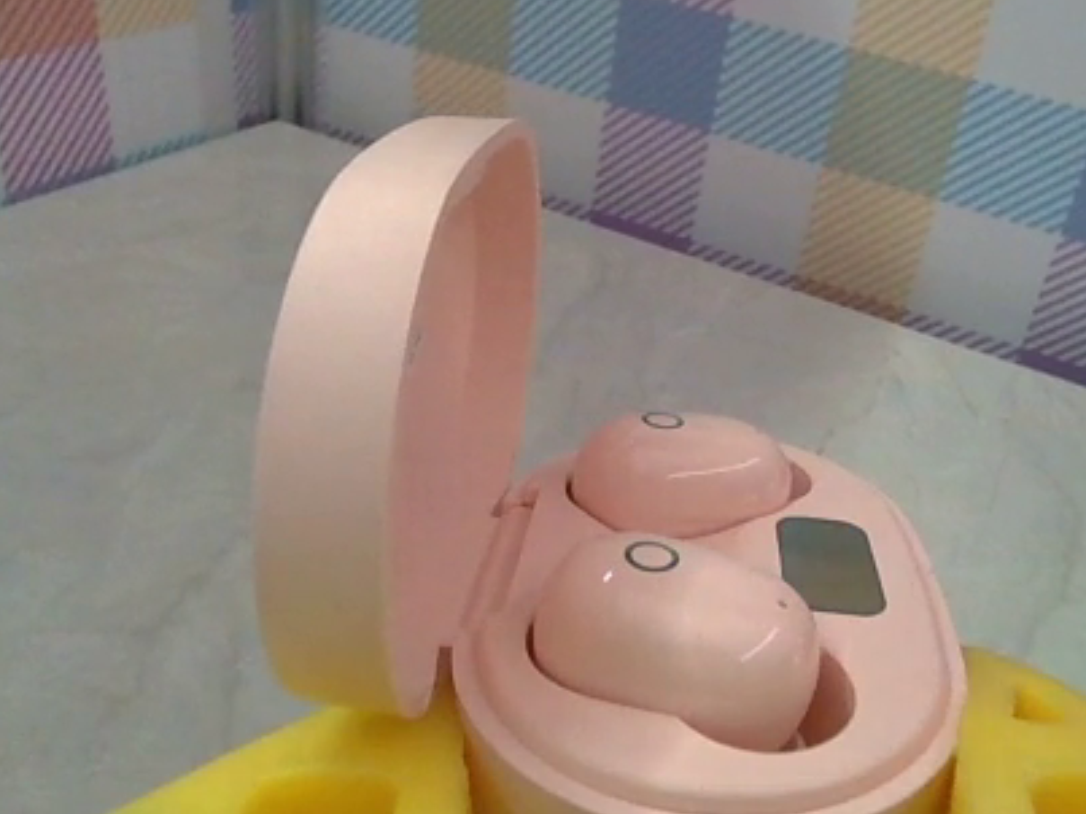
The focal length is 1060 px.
Operator: If this photo were printed on thin paper and viewed through the back against a light, would the pink earbud seen at (650,621) appear to the left or right of the lid?
Robot: left
Operator: Seen from the reverse side of a transparent slide of this photo, which side of the pink earbud seen at (650,621) is the lid on: right or left?
Robot: right
Operator: Sweeping a ruler's edge top-to-bottom across the picture, which object does it meet first, the pink earbud seen at (650,621) or the lid?
Robot: the lid
Operator: Suppose the wrist-camera picture is spun 180 degrees. Of the lid or the pink earbud seen at (650,621), which ends up closer to the image's bottom?
Robot: the lid
